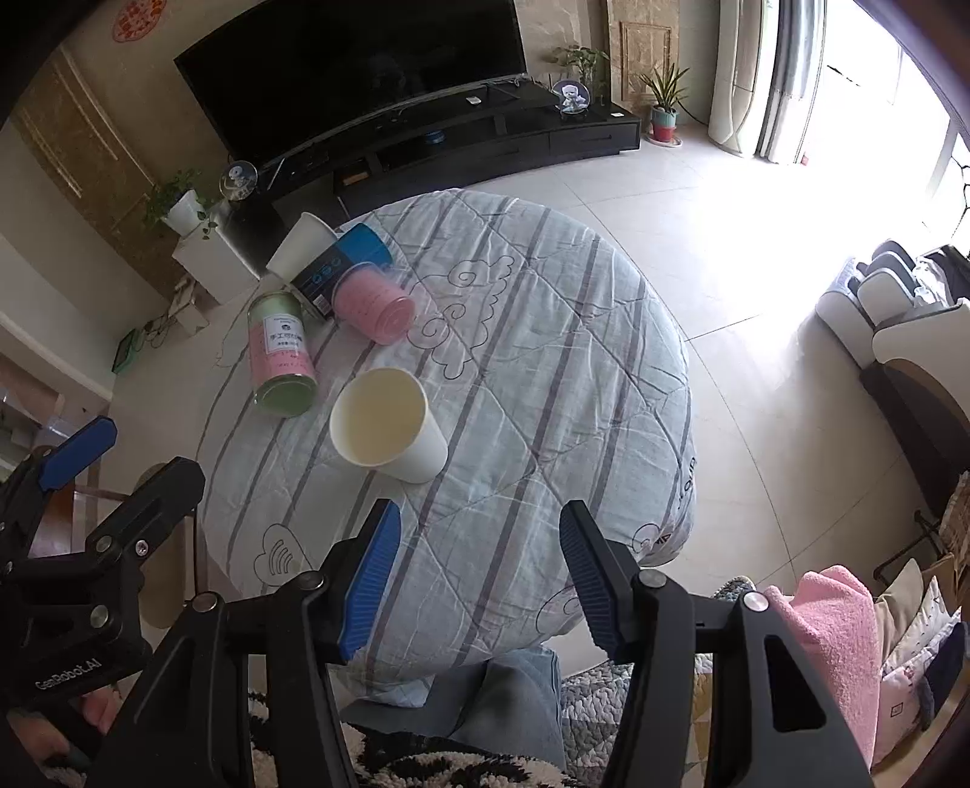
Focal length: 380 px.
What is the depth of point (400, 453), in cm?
23.1
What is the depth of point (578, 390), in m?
0.314
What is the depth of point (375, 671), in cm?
26.3
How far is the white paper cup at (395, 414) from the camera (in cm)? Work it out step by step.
Actual size ≈ 6.9 cm
Edge pixels: (377, 469), (410, 373)
Size in the image = √((410 − 377)² + (469 − 373)²) = 102 px
Distance = focal length × actual size ÷ size in the image = 380 × 6.9 ÷ 102 = 25.7 cm
